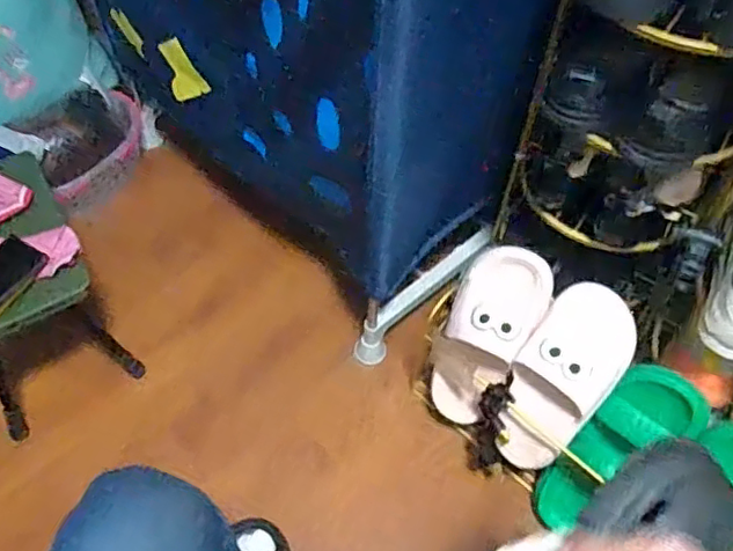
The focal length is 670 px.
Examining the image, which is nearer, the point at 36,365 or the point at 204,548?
the point at 204,548

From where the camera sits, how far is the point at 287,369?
1071mm

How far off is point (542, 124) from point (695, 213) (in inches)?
8.44

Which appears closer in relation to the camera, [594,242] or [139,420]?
[594,242]

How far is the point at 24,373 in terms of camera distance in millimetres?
1002

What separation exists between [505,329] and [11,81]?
0.94m

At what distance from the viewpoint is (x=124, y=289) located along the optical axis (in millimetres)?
1097

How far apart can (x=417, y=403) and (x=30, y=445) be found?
577 mm

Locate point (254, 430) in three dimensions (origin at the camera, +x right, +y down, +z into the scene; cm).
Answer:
(-16.9, 23.1, 101.9)

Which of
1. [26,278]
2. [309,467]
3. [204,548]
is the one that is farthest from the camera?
[309,467]

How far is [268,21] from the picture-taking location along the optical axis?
782 mm

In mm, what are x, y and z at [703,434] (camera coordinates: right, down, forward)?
(385, 181, 814)

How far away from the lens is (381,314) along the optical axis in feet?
3.36

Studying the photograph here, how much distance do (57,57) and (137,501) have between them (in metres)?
1.03

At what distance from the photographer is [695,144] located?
0.75 meters

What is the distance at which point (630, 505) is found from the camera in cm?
40.6

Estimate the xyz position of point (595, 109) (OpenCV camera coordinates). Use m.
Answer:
(0.249, -0.182, 0.741)

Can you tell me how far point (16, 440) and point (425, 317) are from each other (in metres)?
0.65

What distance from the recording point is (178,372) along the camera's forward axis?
3.472 ft

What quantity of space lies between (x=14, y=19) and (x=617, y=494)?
1.16 metres

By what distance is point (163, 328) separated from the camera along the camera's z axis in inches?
42.73

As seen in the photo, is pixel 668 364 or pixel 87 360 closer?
pixel 668 364

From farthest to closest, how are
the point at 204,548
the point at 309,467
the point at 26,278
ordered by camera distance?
the point at 309,467, the point at 26,278, the point at 204,548
